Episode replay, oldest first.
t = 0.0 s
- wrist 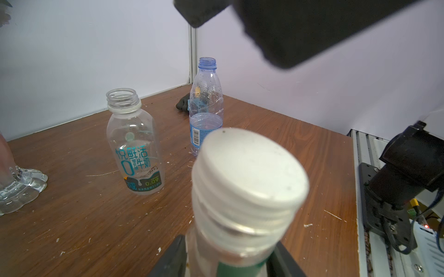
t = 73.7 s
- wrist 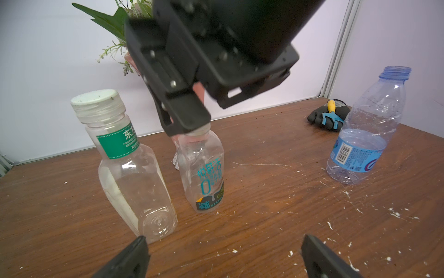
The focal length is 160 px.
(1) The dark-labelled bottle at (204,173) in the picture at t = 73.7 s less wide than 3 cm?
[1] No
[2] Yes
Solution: [1]
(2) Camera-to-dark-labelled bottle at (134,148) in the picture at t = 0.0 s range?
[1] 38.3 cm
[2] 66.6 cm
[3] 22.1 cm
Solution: [3]
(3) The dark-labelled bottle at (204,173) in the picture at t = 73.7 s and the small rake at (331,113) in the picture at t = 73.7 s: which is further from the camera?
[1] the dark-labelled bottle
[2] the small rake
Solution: [2]
